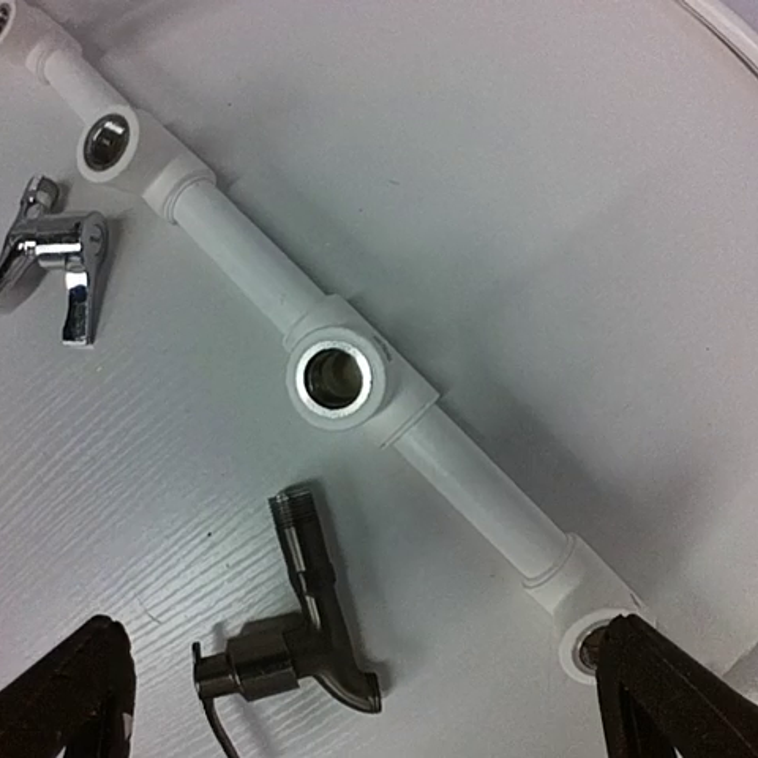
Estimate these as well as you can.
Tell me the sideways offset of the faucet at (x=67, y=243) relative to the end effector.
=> left by 15.2cm
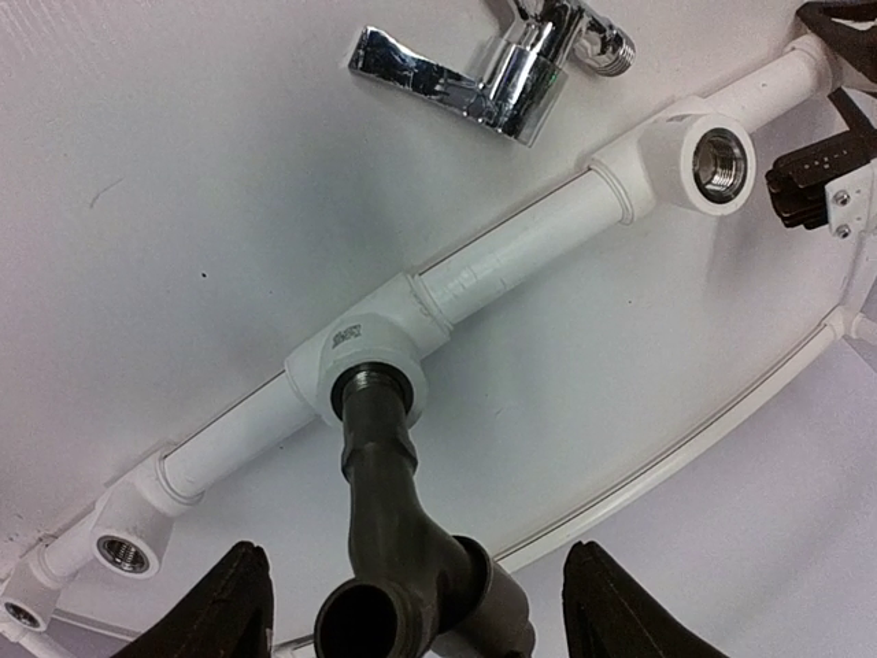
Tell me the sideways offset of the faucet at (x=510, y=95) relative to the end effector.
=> right by 2.5cm
